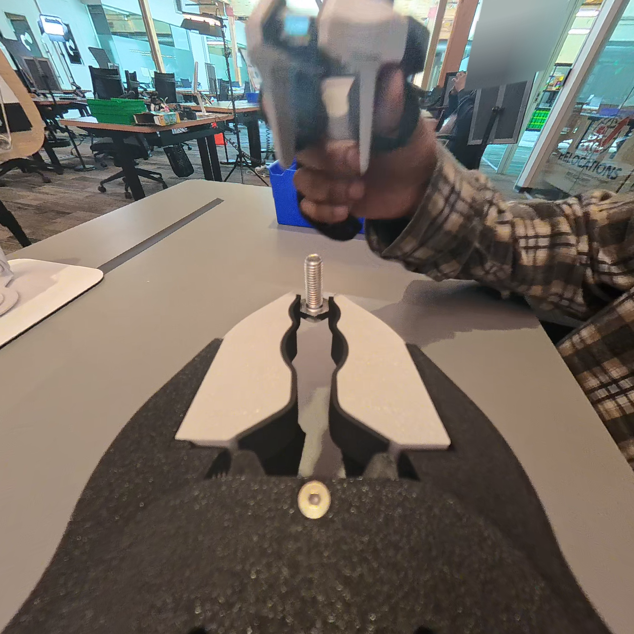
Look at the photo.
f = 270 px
Question: Could you estimate how far the spot at pixel (392, 215) is from the camera? Tell me briefly.
Answer: Roughly 0.23 m.

Question: Could you estimate how far the spot at pixel (37, 32) is from the camera? Tell me briefly.
Answer: Roughly 4.03 m.

Question: Could you estimate how far the spot at pixel (229, 8) is from the camera? Tell me briefly.
Answer: Roughly 4.93 m.

Question: Could you estimate how far the spot at pixel (347, 351) is from the camera? Tell me briefly.
Answer: Roughly 0.09 m.

Question: Could you estimate how far the spot at pixel (594, 172) is from the camera? Tell me briefly.
Answer: Roughly 2.56 m.

Question: Could you estimate how far the spot at pixel (49, 560) is from the camera? Tell me briefly.
Answer: Roughly 0.15 m.

